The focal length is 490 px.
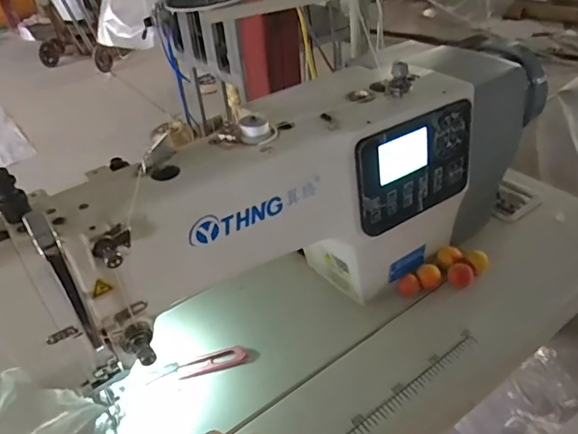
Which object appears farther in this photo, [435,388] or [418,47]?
[418,47]

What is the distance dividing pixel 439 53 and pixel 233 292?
1.268 feet

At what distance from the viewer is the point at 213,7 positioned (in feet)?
2.37

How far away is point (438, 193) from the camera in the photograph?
1.653 feet

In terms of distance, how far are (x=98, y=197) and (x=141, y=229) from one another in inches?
1.79

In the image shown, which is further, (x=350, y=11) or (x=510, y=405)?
(x=510, y=405)

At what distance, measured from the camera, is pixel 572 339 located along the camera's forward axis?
1.02 m

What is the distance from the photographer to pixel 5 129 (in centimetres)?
248.0

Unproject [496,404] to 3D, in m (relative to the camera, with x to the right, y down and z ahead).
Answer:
(0.411, 0.371, 0.958)

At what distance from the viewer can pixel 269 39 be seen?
1.06 meters

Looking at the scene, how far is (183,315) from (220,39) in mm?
1317

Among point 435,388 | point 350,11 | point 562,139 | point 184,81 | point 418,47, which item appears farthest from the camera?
point 184,81

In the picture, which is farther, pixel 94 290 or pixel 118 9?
pixel 118 9

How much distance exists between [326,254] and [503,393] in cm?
61.7

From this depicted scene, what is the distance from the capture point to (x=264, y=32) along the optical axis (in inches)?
41.64

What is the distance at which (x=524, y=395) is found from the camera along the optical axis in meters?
0.90

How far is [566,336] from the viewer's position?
1024 mm

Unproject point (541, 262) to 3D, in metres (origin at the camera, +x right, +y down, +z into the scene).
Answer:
(0.339, 0.061, 0.650)

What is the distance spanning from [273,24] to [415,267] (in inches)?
27.91

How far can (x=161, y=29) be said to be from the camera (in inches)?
75.48

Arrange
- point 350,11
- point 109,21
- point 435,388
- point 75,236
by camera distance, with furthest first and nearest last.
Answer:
point 109,21
point 350,11
point 435,388
point 75,236

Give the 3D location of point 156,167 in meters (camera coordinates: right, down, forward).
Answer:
(-0.105, -0.039, 0.390)

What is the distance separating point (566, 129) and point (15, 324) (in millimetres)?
1655
